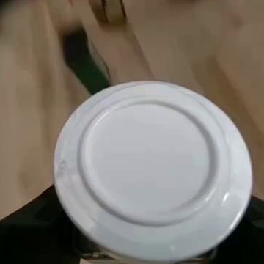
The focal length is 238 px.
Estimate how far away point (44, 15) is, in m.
0.473
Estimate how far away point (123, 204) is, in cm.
6.0
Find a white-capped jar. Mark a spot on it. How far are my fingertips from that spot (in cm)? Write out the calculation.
Where the fingertips would meet: pixel (137, 173), depth ≈ 10.9 cm
White-capped jar: pixel (154, 172), depth ≈ 6.4 cm
Forward = object depth - fingertip depth = 6.4 - 10.9 = -4.5 cm
Right of the fingertips ≈ 0.0 cm
Down from the fingertips ≈ -0.8 cm
Total distance = sqrt(forward^2 + right^2 + down^2) = sqrt((-4.5)^2 + 0.0^2 + (-0.8)^2) = 4.6 cm
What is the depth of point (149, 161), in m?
0.065
